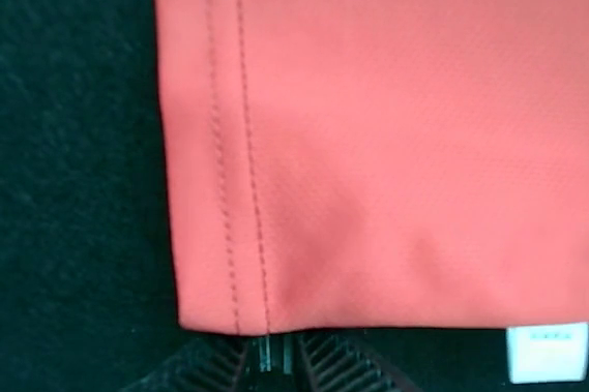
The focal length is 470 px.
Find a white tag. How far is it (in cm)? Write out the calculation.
Pixel: (549, 353)
Edges: (508, 355), (588, 351)
Size in the image = sqrt((588 - 508)^2 + (355 - 351)^2) = 80 px
True size ≈ 2.1 cm
Distance from the camera = focal length * true size / size in the image = 470 * 2.1 / 80 = 12.3 cm
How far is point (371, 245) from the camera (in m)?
0.11
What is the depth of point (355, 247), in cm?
10.9
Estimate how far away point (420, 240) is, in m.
0.11
